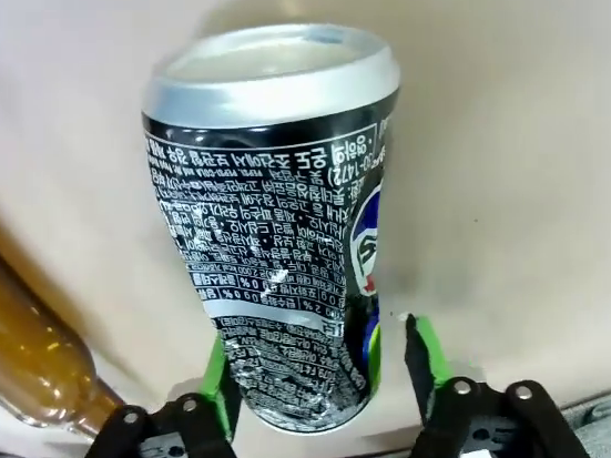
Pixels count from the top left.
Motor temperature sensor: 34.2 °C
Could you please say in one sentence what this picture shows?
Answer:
The picture shows a crumpled drink can on a pale surface near a gripper's black and green fingers, with a brown bottle partly in view.
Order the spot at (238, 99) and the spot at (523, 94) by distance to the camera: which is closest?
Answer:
Comparing the spot at (238, 99) and the spot at (523, 94), the smaller distance from the camera belongs to the spot at (238, 99).
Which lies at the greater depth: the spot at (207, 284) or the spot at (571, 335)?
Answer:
Of the spot at (207, 284) and the spot at (571, 335), the one farther from the camera is the spot at (571, 335).
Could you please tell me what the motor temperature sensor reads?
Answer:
The motor temperature sensor reads 34.2 °C.
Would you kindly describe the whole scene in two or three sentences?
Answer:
A dented black and silver drink can covered in upside-down Korean text lies on a pale surface. Part of a brown glass bottle is visible at the left edge. Black gripper fingers with bright green parts reach in from the bottom of the view.
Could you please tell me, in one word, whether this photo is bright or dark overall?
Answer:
Bright.
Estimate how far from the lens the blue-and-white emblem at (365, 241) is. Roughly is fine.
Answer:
The distance from the camera to the blue-and-white emblem at (365, 241) is 8 cm.
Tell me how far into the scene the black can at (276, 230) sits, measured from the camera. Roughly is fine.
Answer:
The z-distance from the camera to the black can at (276, 230) is 8 cm.
